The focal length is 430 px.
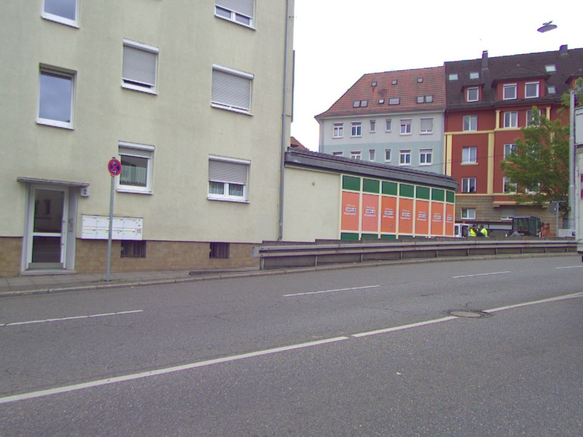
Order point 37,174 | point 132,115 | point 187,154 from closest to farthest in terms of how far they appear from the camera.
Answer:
1. point 37,174
2. point 132,115
3. point 187,154

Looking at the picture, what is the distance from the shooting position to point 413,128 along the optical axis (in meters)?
51.4

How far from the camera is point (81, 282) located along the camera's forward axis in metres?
9.46

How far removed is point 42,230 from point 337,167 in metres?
11.0

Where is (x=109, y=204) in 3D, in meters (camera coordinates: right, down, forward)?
(-5.19, -0.39, 11.91)

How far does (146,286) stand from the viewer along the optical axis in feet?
31.0

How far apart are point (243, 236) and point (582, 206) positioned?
944cm

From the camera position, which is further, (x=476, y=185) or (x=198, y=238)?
(x=476, y=185)

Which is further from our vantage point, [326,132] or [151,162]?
[326,132]

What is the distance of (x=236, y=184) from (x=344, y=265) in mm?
4494

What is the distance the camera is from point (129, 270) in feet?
38.1

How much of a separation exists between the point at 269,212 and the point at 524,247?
1411 cm

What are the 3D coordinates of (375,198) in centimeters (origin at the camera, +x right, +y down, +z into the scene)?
(352, -82, 1901)

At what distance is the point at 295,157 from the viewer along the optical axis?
1600cm

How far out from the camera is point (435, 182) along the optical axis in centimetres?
2174

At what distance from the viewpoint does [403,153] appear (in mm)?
51845

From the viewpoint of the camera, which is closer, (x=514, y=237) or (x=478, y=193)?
(x=514, y=237)

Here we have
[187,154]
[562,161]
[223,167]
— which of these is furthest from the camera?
[223,167]

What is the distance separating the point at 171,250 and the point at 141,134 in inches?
137

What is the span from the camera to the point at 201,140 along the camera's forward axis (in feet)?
45.0

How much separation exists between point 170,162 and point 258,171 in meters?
3.30

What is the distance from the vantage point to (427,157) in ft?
186

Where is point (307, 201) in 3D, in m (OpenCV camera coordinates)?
(0.56, -0.63, 16.64)
